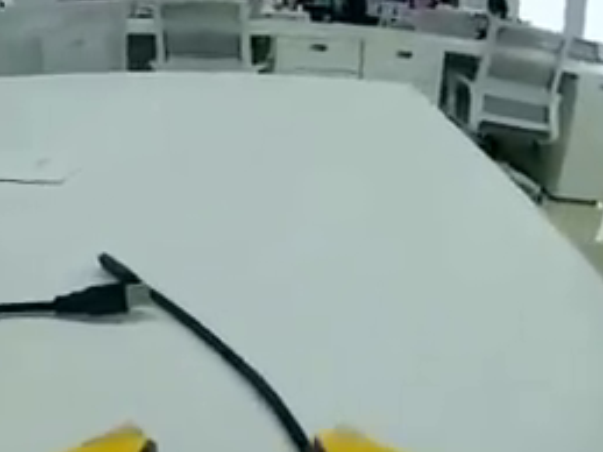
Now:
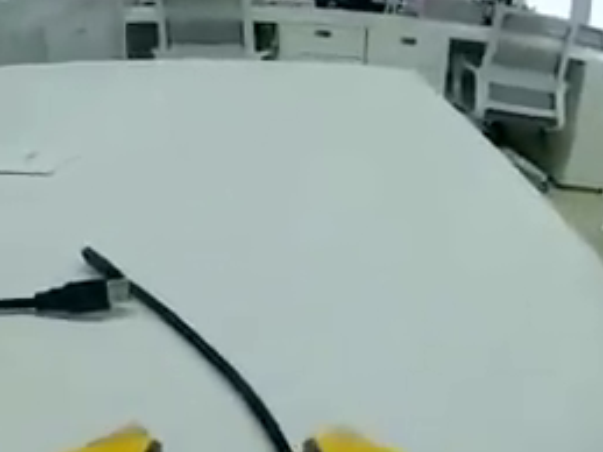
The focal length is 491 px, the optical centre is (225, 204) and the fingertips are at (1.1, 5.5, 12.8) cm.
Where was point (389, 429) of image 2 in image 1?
[388, 432]
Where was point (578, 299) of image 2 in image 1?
[572, 304]
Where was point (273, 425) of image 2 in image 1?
[296, 427]
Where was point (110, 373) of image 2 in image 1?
[122, 376]
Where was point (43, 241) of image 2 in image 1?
[55, 246]
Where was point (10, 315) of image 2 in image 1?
[30, 318]
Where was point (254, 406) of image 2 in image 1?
[278, 410]
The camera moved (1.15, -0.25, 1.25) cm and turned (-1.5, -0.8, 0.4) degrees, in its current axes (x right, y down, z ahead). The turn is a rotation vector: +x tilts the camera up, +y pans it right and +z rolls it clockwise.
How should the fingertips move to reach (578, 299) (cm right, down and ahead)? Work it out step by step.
In image 1: (572, 304)
Lens distortion: too large to triangulate
Depth by eye ≈ 25.4 cm
Right of the camera ≈ 22.8 cm
Down from the camera ≈ 6.2 cm
Offset = (right, down, depth) - fingertips = (22.8, 6.2, 25.4) - (1.1, 5.5, 12.8) = (21.7, 0.7, 12.6) cm
Would closing now pinch that exact spot? no
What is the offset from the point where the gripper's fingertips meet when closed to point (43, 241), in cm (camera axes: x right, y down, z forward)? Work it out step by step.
In image 1: (55, 246)
Lens distortion: too large to triangulate
Depth by eye ≈ 33.1 cm
Right of the camera ≈ -13.0 cm
Down from the camera ≈ 2.6 cm
Offset = (right, down, depth) - fingertips = (-13.0, 2.6, 33.1) - (1.1, 5.5, 12.8) = (-14.1, -2.9, 20.3) cm
Would closing now pinch that exact spot? no
